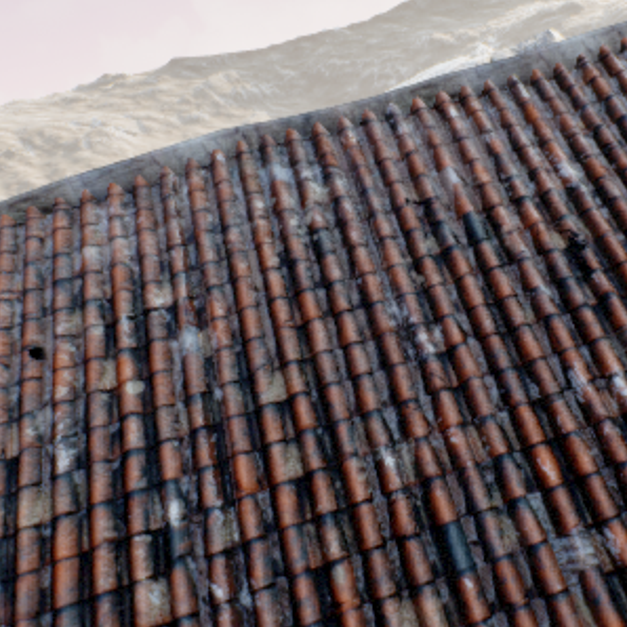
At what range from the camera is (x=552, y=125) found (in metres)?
4.49

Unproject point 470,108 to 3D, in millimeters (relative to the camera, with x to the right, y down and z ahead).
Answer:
(1145, -1499, 4647)

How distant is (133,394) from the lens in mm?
4088

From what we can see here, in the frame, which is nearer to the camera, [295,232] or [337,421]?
[337,421]

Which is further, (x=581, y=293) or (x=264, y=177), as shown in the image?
(x=264, y=177)

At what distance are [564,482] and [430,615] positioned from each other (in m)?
0.90

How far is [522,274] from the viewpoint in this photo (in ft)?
12.8

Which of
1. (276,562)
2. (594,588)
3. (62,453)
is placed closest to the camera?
(594,588)

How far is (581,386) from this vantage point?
3.50 m

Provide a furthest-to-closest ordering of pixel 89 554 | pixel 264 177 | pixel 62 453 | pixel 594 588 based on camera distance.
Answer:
pixel 264 177
pixel 62 453
pixel 89 554
pixel 594 588

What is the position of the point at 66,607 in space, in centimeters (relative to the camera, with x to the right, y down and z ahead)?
(-114, 137, 359)

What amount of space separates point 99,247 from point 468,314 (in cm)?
250

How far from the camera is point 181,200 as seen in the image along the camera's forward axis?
4.79 metres

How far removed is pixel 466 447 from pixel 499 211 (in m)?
1.54

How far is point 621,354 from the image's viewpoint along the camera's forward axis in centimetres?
358

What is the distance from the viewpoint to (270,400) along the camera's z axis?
152 inches

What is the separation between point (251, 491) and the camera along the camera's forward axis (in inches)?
144

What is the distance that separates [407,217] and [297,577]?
2166 mm

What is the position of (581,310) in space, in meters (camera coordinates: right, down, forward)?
(1.55, -0.03, 3.70)

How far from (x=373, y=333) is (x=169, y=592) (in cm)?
165

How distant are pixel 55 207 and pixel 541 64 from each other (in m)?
3.64

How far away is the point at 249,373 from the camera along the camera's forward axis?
401cm
